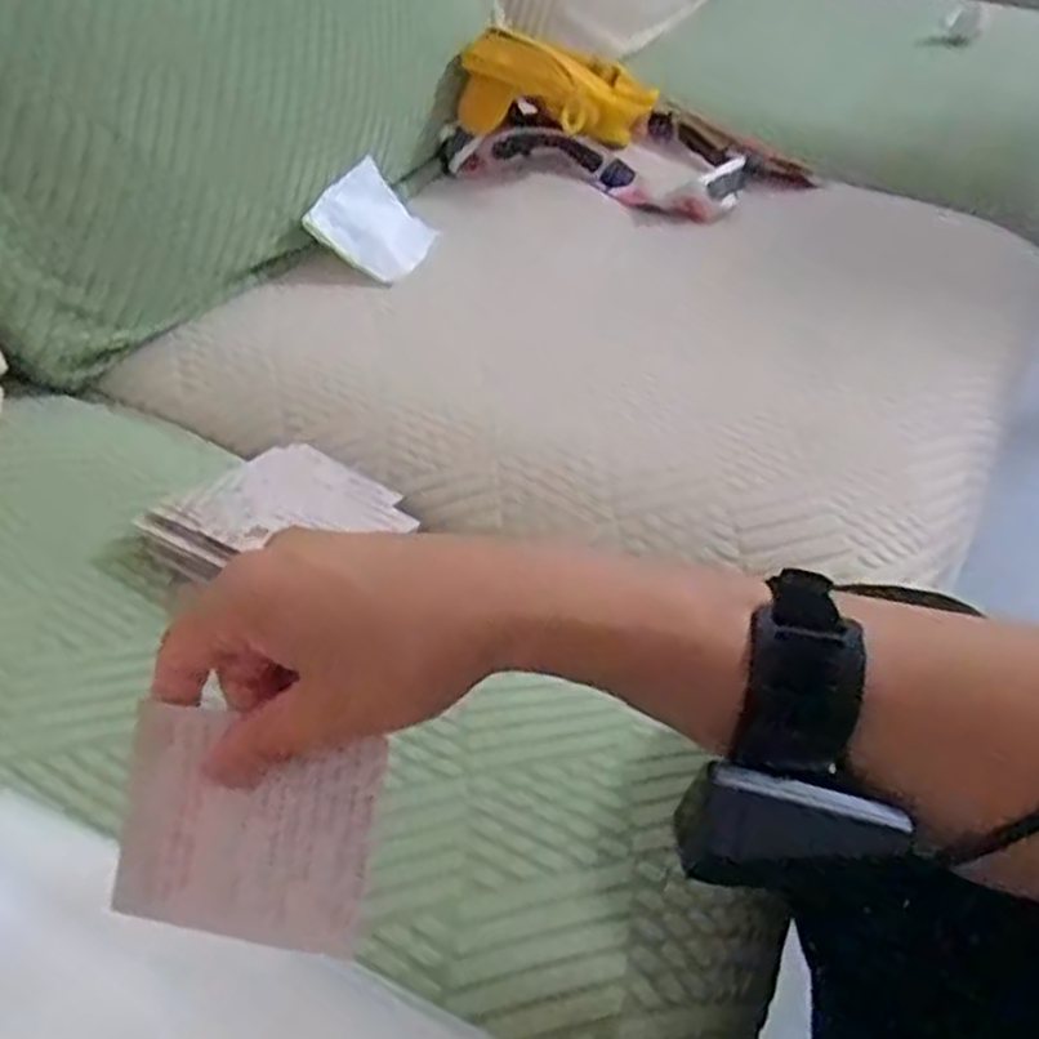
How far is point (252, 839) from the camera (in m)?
0.366
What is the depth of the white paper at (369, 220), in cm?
77.5
